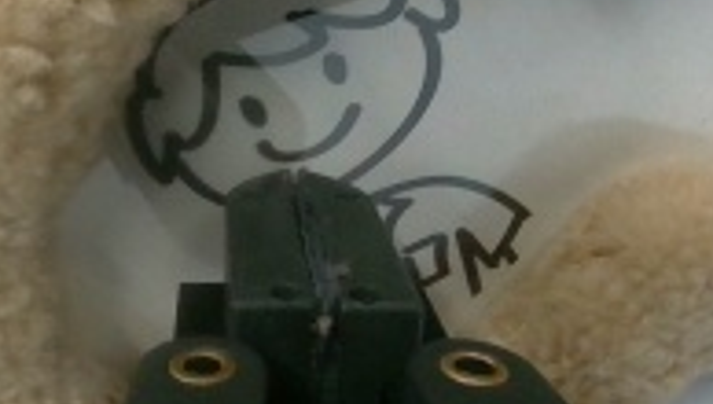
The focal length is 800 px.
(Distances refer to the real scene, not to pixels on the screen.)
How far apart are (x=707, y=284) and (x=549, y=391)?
0.213 ft

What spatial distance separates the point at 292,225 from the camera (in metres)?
0.092

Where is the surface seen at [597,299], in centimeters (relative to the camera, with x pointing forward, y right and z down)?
(11.7, 3.2, 1.3)

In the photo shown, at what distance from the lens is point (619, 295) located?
4.57 inches

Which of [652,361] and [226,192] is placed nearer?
[226,192]

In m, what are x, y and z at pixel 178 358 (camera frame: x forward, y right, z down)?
(0.071, -0.016, 0.014)

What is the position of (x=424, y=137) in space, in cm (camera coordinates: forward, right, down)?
(10.3, 0.8, -0.8)

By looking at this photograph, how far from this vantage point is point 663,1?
0.129 m

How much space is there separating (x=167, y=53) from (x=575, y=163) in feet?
0.192

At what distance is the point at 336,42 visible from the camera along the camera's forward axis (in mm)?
93

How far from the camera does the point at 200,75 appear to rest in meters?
0.090

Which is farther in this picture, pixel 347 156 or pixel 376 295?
pixel 347 156

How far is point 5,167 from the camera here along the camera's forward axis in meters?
0.073

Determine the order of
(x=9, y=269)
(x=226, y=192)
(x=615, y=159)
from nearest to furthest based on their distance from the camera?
1. (x=9, y=269)
2. (x=226, y=192)
3. (x=615, y=159)

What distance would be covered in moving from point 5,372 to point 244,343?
0.089 ft

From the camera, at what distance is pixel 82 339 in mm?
88

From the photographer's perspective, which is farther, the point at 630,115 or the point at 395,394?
the point at 630,115

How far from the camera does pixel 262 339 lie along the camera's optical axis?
0.078 metres

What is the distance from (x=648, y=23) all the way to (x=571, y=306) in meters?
0.045

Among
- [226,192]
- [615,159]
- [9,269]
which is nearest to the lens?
[9,269]

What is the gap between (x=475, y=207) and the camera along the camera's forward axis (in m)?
0.114

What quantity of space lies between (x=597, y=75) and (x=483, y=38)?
0.020m
